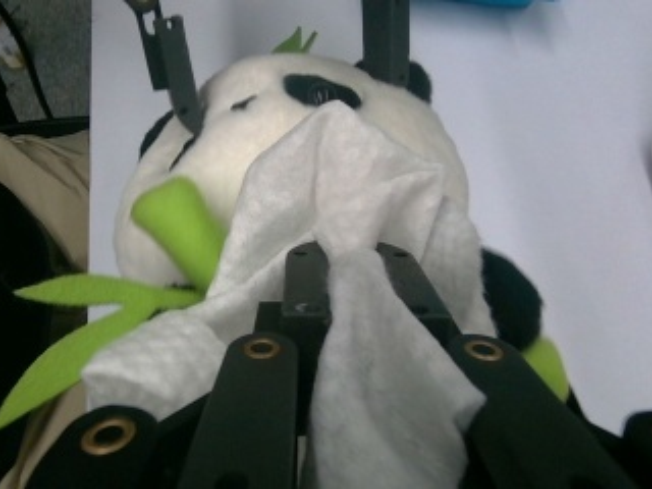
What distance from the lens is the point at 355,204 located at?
0.111m

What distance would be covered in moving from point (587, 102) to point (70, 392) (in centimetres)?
40.5

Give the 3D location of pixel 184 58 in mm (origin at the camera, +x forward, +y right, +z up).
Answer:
(143, -47, 61)

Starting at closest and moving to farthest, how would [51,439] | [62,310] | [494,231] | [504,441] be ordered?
[504,441] → [494,231] → [51,439] → [62,310]

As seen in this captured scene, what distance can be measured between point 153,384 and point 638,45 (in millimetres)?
387

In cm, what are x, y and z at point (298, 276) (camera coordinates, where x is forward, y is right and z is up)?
(9.2, -0.6, -0.7)

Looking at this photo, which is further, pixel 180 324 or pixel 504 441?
pixel 180 324

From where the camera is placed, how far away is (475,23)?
316 mm

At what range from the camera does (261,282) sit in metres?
0.106

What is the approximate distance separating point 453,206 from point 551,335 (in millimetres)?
153

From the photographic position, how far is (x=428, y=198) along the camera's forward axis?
116 mm

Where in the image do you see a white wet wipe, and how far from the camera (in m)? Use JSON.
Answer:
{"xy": [349, 194], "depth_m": 0.112}

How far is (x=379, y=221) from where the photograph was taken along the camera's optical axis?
0.363 feet

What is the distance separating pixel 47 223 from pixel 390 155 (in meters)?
0.327

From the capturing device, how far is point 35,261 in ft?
1.043

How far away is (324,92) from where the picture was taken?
15.8 cm

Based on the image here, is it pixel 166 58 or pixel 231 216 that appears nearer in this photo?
pixel 231 216

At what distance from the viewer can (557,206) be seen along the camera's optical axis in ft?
0.876
